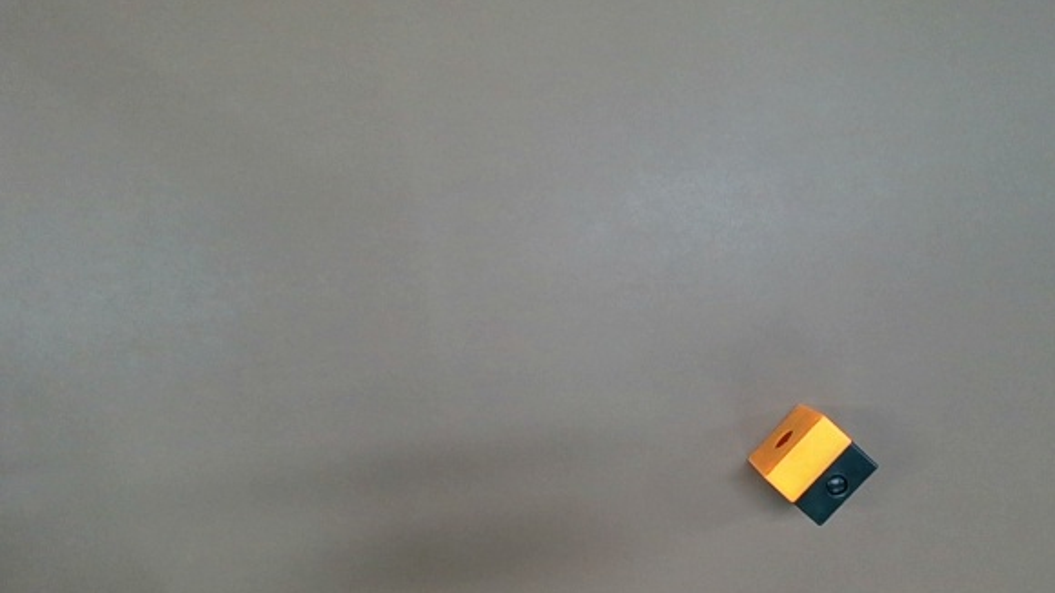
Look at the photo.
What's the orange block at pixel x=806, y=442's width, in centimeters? It measures about 7.0 cm.
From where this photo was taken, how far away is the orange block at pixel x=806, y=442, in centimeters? I'd say 58.3 cm.
